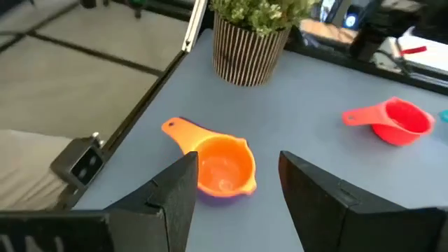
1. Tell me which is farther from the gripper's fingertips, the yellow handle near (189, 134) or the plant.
plant
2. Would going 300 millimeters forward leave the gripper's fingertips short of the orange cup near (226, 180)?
No.
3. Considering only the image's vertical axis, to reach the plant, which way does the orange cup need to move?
up
